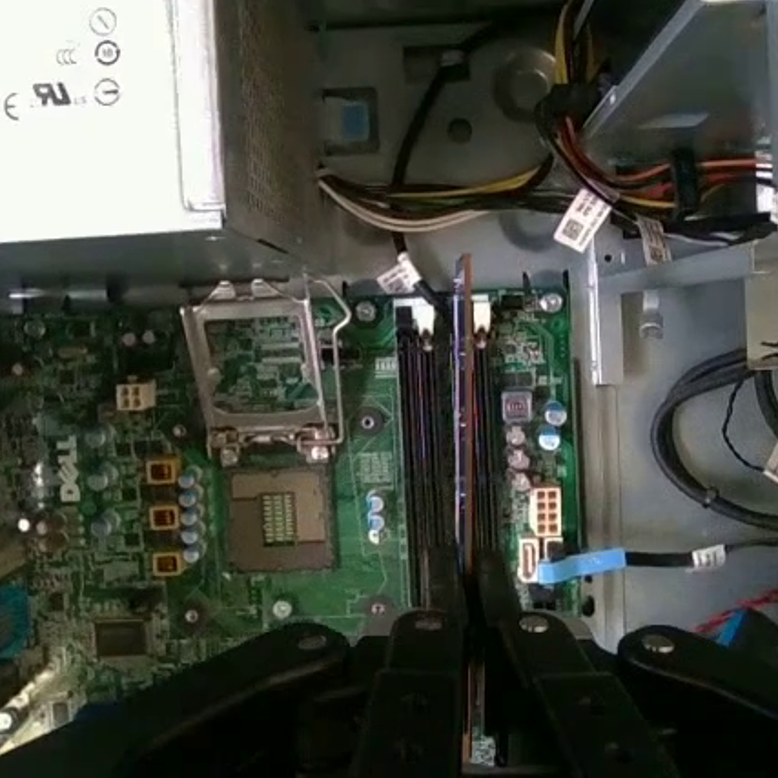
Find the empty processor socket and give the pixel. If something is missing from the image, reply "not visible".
[274, 514]
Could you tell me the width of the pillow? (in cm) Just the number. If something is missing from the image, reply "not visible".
not visible
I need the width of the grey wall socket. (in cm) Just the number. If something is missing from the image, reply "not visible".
not visible
